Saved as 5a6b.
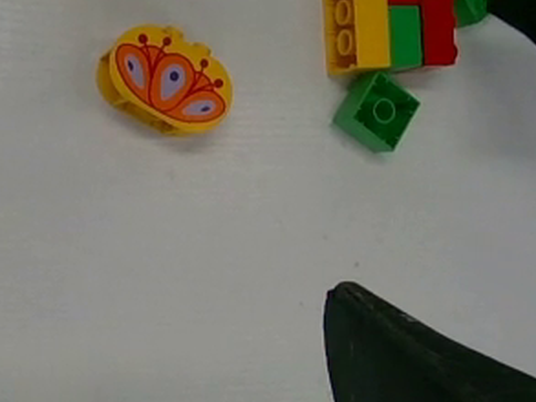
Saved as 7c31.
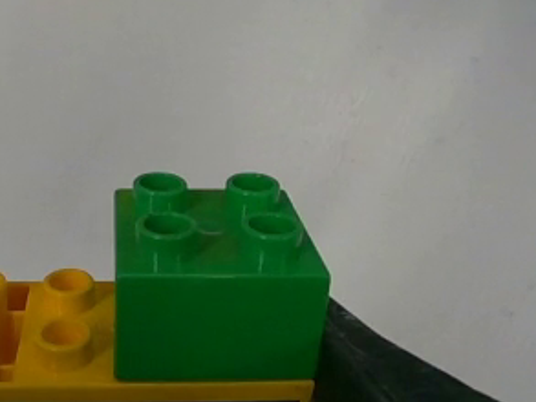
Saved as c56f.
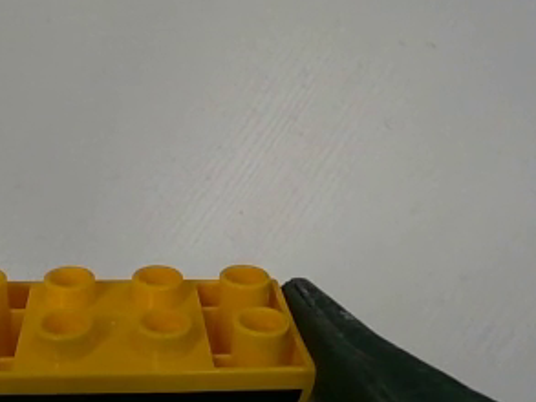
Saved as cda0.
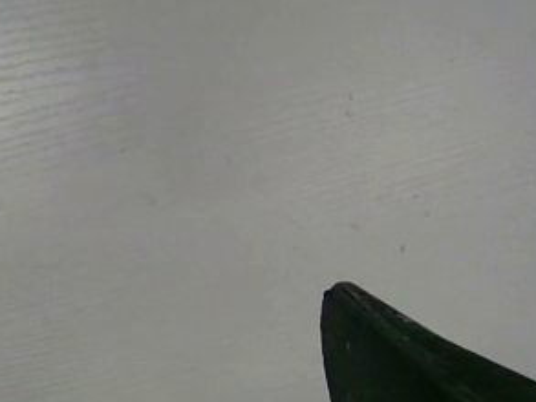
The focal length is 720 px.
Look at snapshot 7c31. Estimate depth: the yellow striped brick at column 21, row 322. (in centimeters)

11.9 cm

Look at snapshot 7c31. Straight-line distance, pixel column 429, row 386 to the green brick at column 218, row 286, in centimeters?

3.0 cm

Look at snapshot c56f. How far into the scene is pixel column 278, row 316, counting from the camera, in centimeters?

11.8 cm

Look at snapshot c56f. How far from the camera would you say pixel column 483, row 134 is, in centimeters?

39.6 cm

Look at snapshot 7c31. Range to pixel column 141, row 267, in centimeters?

10.2 cm

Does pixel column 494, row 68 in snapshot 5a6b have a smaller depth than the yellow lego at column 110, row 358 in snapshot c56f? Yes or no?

no

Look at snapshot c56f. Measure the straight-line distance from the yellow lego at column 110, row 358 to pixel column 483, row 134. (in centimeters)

32.4 cm

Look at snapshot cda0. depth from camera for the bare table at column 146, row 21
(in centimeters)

32.4 cm

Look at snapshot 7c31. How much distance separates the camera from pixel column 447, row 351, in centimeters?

36.9 cm

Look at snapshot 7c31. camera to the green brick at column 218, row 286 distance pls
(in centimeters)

10.3 cm

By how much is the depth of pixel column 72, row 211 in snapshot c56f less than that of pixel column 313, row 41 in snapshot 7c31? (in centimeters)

7.1 cm

